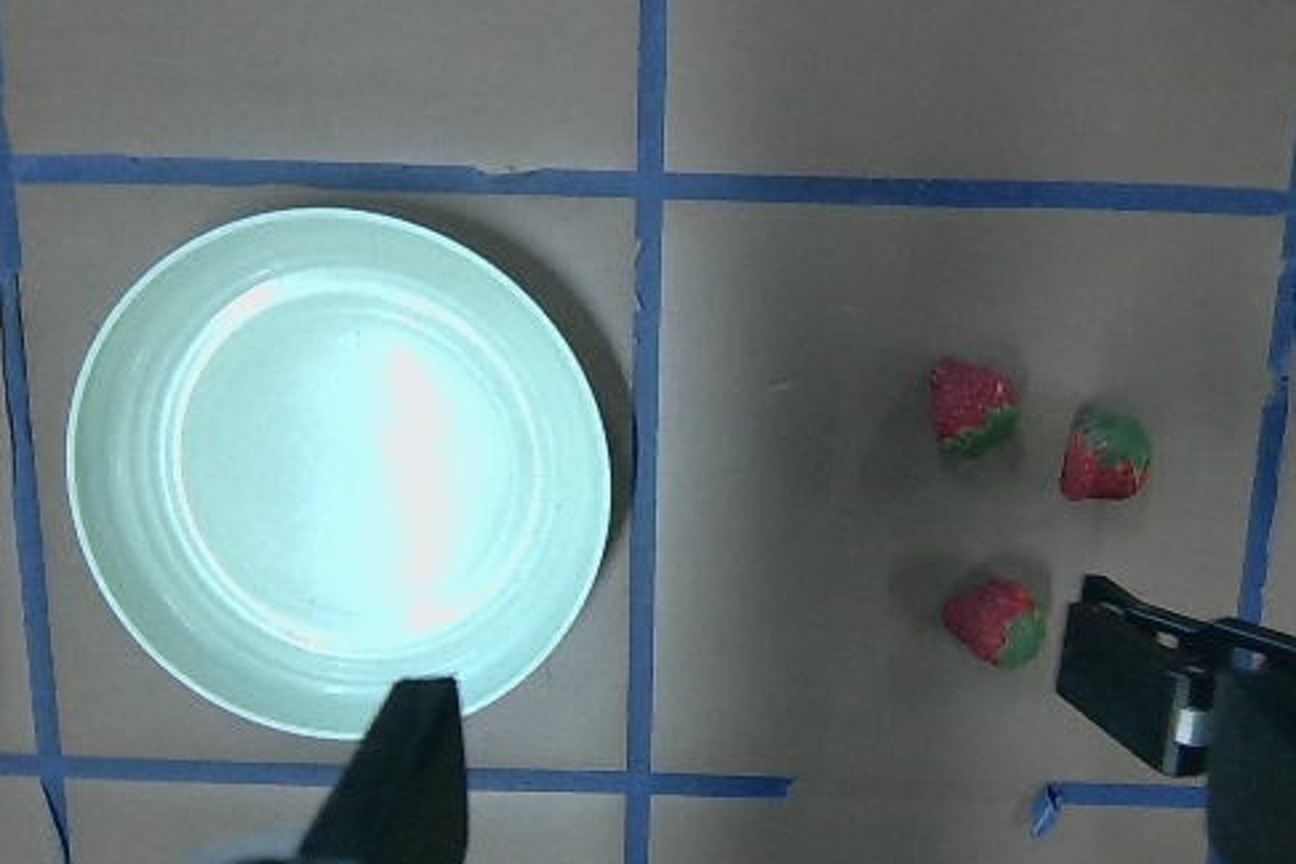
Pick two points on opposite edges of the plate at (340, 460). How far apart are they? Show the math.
True size ≈ 19.8 cm
Edges: (78, 526), (599, 412)
Size in pixels = √((599 - 78)² + (526 - 412)²) = 533 px
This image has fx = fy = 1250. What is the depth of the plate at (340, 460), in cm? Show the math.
Distance from the camera = focal length × true size / size in pixels = 1250 × 19.8 / 533 = 46.4 cm
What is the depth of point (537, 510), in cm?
47.2
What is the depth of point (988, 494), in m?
0.48
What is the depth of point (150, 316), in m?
0.45
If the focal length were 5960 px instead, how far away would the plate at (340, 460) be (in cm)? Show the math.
Distance from the camera = focal length × true size / size in pixels = 5960 × 19.8 / 533 = 221.4 cm
